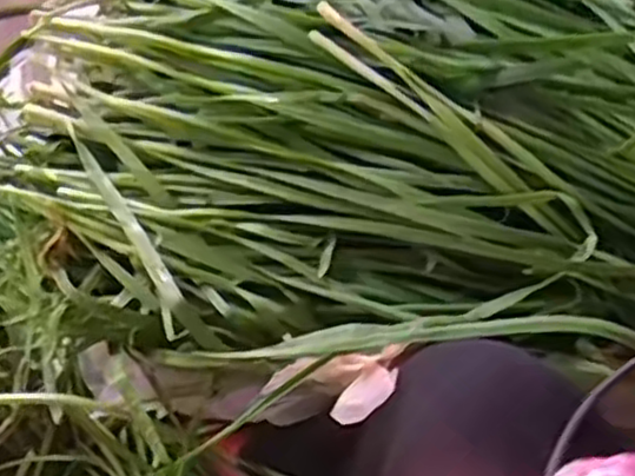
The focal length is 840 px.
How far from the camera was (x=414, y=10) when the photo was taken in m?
0.629

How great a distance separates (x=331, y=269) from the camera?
0.554 meters

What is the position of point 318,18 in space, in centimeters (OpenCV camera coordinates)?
(0.0, -14.5, 57.7)

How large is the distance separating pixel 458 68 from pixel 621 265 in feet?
0.551

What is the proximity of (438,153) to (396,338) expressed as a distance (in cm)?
14.9

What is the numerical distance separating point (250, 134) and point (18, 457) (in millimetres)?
372

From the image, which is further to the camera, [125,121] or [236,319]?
[125,121]

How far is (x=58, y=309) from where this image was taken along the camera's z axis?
531 mm

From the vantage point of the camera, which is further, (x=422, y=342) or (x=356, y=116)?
(x=356, y=116)

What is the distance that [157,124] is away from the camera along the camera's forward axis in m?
0.584

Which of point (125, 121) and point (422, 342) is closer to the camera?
point (422, 342)

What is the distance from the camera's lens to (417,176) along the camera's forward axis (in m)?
0.553

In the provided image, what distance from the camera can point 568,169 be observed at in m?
0.546

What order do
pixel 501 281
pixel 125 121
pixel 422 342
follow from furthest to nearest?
pixel 125 121, pixel 501 281, pixel 422 342

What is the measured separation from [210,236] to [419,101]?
16.3 centimetres

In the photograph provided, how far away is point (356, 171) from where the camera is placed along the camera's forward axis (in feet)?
1.839

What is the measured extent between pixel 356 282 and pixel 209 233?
0.104m

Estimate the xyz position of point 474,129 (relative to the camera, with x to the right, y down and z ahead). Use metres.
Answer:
(0.099, -0.068, 0.549)

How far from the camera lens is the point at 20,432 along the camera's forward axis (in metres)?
0.731

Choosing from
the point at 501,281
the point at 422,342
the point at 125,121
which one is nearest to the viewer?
the point at 422,342

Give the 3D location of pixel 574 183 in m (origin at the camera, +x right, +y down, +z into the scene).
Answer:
(0.160, -0.033, 0.543)

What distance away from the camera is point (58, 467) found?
722 mm

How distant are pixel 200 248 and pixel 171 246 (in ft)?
0.064
